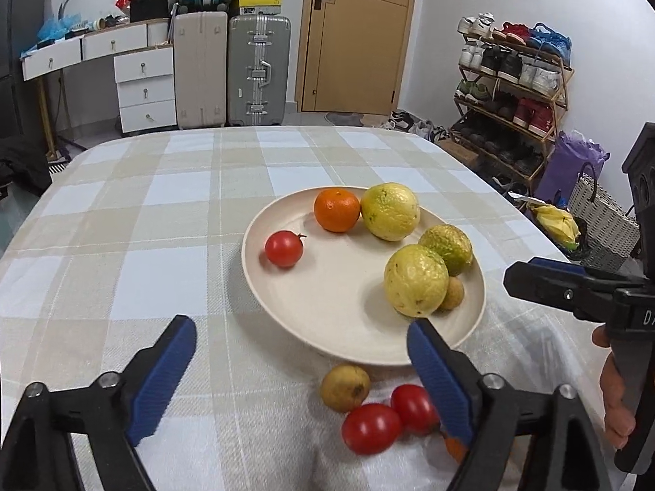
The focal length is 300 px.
> To nest the small brown fruit at column 450, row 293 onto the tomato at column 283, row 249, which horizontal direction must the small brown fruit at column 450, row 293 move as the camera sees it: left or right?
Left
> To drop the small brown fruit at column 450, row 293 out of the shot soonest, which way should the camera pan, left or right?
Left
